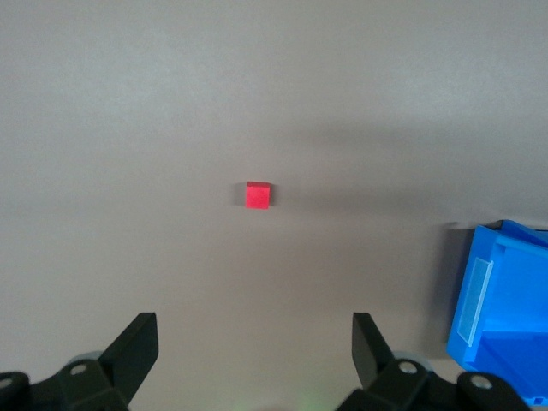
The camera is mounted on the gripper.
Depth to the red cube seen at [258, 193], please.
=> ~50.2 centimeters
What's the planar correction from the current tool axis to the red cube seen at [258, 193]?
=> 1.8 centimeters left, 5.7 centimeters up
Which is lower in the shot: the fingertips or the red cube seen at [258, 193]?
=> the fingertips
